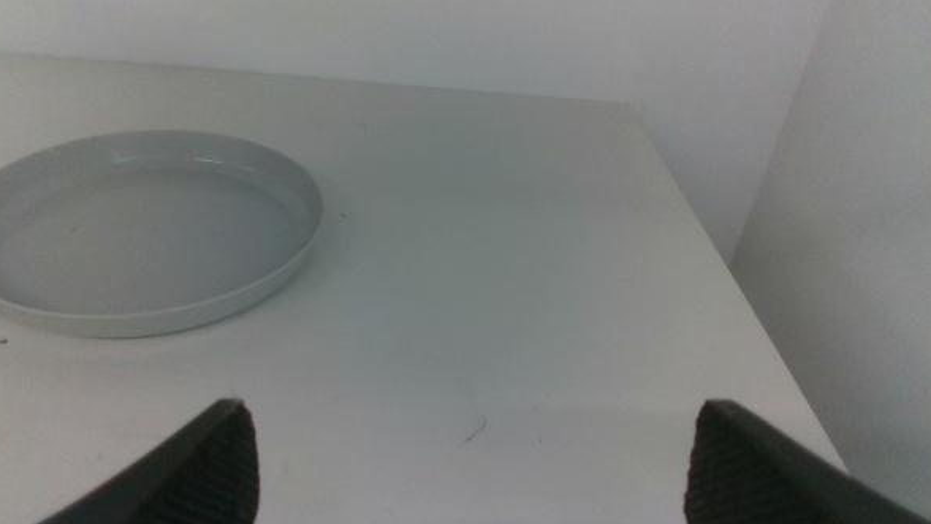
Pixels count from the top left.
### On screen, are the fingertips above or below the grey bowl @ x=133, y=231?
Below.

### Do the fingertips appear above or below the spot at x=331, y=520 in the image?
Above.

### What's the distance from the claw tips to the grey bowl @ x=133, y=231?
33.4 cm.

